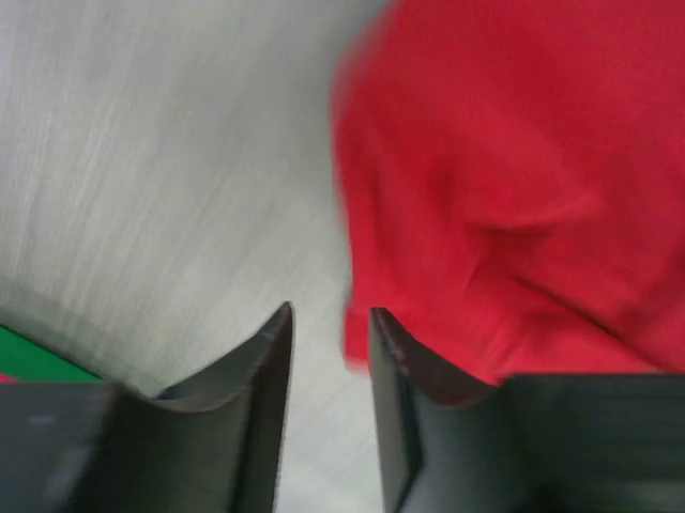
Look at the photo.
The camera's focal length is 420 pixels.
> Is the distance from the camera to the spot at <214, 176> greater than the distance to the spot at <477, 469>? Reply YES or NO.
YES.
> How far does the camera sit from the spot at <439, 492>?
It's about 6.5 cm away.
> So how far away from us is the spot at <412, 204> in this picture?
22.4 cm, roughly.
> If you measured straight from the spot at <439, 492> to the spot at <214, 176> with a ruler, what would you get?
Roughly 21.4 cm in a straight line.
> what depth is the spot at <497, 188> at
Around 21.2 cm.
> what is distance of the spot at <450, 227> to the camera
Somewhere near 22.7 cm.
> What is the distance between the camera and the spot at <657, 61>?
Somewhere near 17.7 cm.
